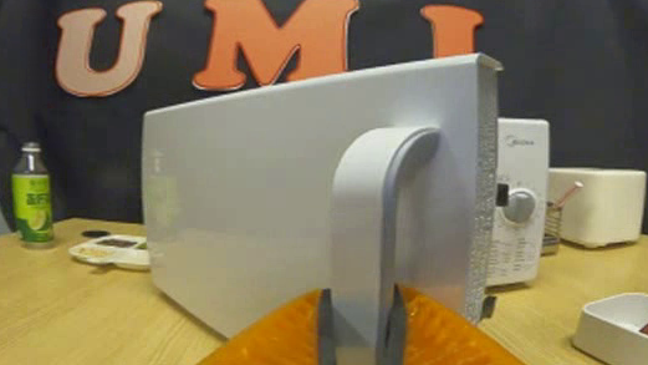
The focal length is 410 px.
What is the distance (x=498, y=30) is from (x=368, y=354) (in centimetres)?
88.1

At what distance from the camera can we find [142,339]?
0.289 metres

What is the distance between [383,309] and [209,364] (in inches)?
2.29

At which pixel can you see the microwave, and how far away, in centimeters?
(523, 201), 39.2 centimeters

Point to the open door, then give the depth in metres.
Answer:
(246,201), 0.217 metres

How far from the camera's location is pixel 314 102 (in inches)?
6.84

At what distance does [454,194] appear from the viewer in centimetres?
13.2

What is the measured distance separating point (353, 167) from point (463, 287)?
0.063 metres

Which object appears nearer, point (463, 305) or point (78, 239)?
point (463, 305)

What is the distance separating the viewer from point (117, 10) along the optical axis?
88.0 cm

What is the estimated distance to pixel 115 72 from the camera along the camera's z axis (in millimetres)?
874

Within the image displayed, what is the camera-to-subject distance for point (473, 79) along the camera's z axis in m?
0.124

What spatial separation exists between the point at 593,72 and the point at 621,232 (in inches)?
18.32

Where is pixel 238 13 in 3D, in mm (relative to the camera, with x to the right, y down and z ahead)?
(-215, -460, 867)

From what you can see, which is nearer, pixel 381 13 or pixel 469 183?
pixel 469 183

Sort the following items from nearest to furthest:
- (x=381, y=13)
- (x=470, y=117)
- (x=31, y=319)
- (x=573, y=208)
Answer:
(x=470, y=117)
(x=31, y=319)
(x=573, y=208)
(x=381, y=13)

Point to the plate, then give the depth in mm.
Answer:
(112, 251), 536 mm

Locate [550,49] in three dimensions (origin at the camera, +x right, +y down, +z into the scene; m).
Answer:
(0.519, -0.337, 0.756)

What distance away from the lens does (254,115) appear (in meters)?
0.206

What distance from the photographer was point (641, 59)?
702mm
